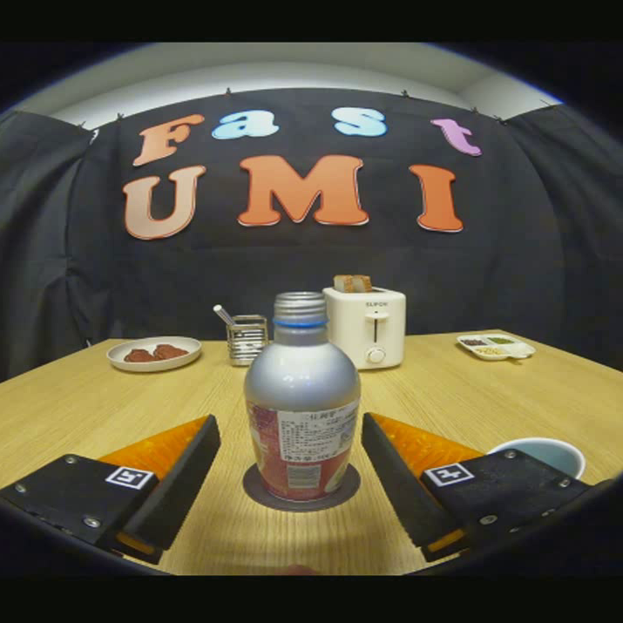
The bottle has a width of 2.7in.
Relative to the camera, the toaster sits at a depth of 18.7in.
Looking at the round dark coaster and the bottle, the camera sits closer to the bottle.
